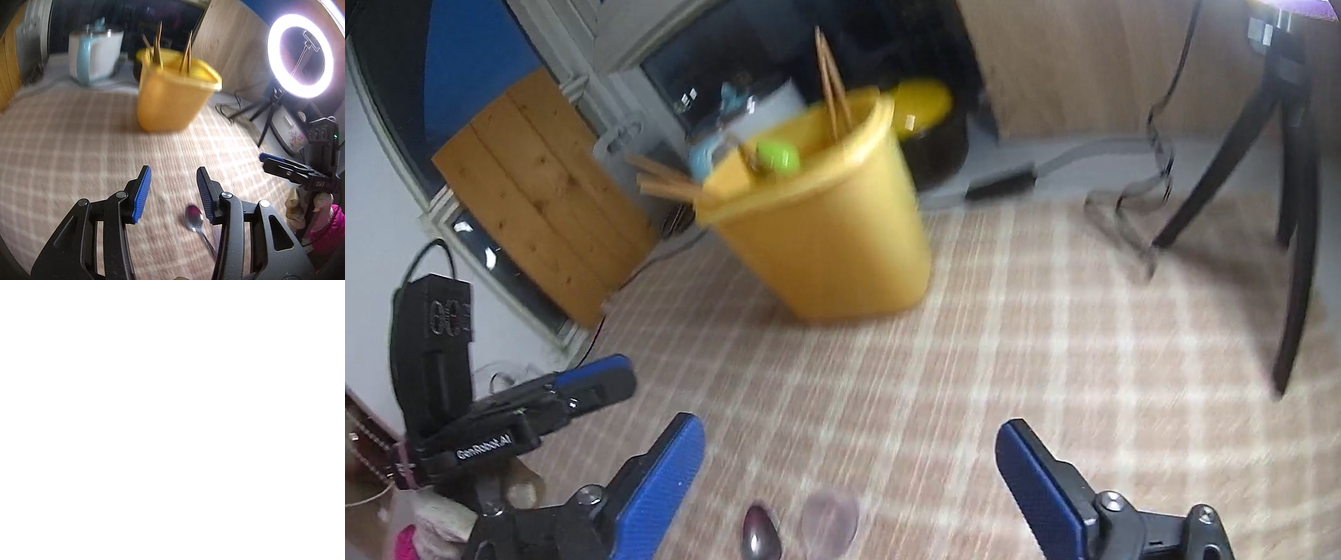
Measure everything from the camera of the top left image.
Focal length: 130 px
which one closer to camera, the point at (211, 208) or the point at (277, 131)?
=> The point at (211, 208).
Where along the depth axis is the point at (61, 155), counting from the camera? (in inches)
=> Somewhere near 6.8in.
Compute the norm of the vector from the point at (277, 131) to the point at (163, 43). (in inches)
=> Roughly 26.3in.
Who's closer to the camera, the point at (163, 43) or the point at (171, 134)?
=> It's the point at (171, 134).
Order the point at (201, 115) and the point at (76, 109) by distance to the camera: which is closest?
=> The point at (76, 109) is nearer.
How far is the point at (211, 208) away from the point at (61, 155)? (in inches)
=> ~9.5in
